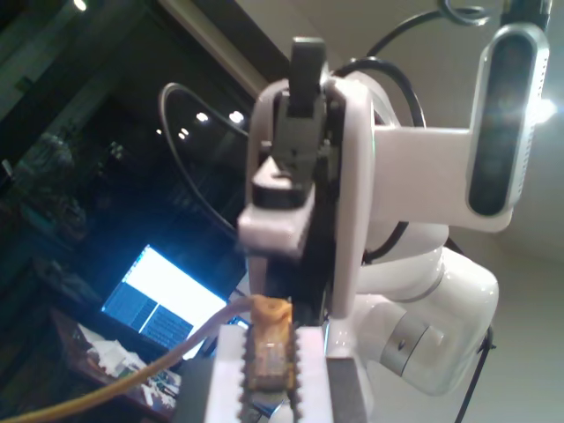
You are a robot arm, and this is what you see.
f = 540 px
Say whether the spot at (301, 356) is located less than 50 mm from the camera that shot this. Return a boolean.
false
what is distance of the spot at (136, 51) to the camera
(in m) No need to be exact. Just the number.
3.03
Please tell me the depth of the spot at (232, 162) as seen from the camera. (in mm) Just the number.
3463
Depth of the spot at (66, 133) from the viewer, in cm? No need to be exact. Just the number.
299
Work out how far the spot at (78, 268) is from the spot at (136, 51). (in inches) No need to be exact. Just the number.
49
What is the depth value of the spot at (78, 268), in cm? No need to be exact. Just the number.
300
